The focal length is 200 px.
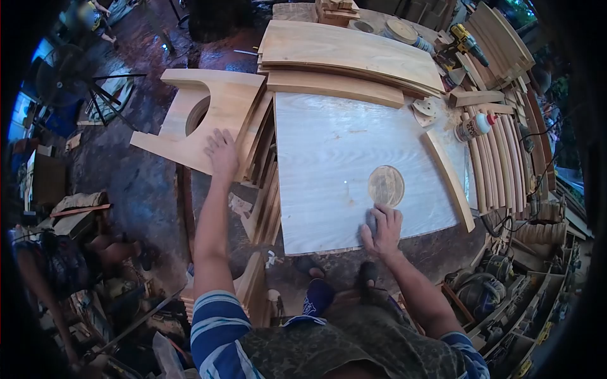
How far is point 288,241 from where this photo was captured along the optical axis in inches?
18.18

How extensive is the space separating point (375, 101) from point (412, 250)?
1.248 meters

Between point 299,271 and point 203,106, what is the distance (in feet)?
3.647

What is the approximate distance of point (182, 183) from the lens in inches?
53.49

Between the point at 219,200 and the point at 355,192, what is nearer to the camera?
the point at 219,200

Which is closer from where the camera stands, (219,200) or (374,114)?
(219,200)

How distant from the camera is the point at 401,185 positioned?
1.649 feet

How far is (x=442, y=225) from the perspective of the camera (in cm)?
49.9

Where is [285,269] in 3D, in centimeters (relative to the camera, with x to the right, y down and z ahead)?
(-12.5, 57.0, 124.0)

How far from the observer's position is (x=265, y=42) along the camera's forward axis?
418 mm

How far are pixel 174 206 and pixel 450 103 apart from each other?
1740 millimetres

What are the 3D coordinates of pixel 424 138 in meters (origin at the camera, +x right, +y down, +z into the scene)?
(0.388, -0.151, 0.527)

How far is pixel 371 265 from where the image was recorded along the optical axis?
114.0 cm

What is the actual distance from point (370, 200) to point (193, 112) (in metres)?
0.794

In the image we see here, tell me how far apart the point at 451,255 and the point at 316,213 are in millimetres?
1705

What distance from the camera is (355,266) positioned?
1230 mm

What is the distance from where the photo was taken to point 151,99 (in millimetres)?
1393

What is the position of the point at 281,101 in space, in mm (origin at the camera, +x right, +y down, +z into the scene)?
(-61, -235, 502)

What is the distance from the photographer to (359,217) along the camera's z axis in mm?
480

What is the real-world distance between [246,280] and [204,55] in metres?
2.015
